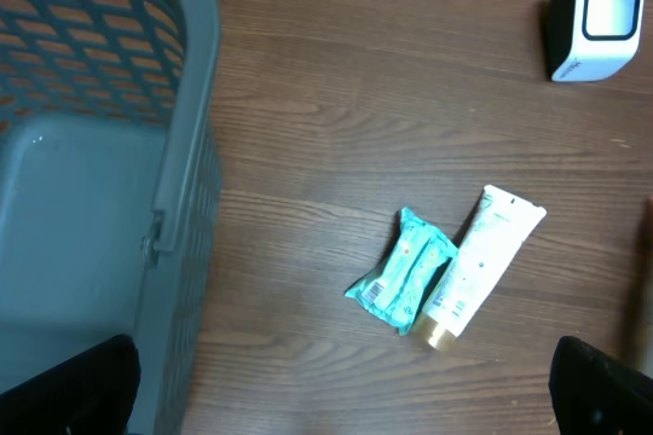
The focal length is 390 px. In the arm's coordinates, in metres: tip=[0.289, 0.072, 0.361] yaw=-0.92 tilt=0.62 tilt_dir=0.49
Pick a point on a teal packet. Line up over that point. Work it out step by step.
Teal packet: at (387, 291)
Spot straight below the gripper: (301, 294)
Gap right in the image: about 0.096 m
Gap up in the image: about 0.005 m
Image right, in the arm's axes = (cos(yaw), sin(yaw)) = (cos(-0.92), sin(-0.92)) = (0.606, -0.796)
Image up, in the arm's axes = (-sin(yaw), cos(yaw)) = (0.796, 0.606)
Move = gap right * image right + gap up * image up = 0.096 * (0.606, -0.796) + 0.005 * (0.796, 0.606) = (0.062, -0.073) m
Goal = tip + move = (0.289, 0.072) + (0.062, -0.073) = (0.351, -0.001) m
Distance to move = sqrt(0.062^2 + (-0.073)^2) = 0.096 m
Lined up before moving (within 0.02 m)? 0.096 >= 0.02, so no
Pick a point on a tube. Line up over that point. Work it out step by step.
Tube: at (508, 216)
Spot straight below the gripper: (301, 294)
Gap right in the image: about 0.241 m
Gap up in the image: about 0.093 m
Image right, in the arm's axes = (cos(yaw), sin(yaw)) = (cos(-0.92), sin(-0.92)) = (0.606, -0.796)
Image up, in the arm's axes = (-sin(yaw), cos(yaw)) = (0.796, 0.606)
Move = gap right * image right + gap up * image up = 0.241 * (0.606, -0.796) + 0.093 * (0.796, 0.606) = (0.220, -0.135) m
Goal = tip + move = (0.289, 0.072) + (0.220, -0.135) = (0.509, -0.063) m
Distance to move = sqrt(0.220^2 + (-0.135)^2) = 0.258 m
Lined up before moving (within 0.02 m)? 0.258 >= 0.02, so no
